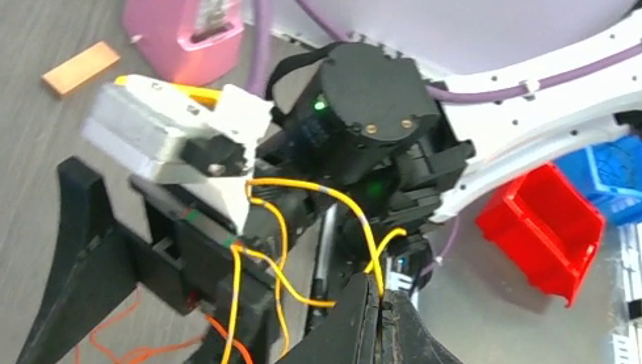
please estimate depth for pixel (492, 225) about 0.734 m
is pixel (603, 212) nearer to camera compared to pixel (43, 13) no
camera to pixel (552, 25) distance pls about 0.737 m
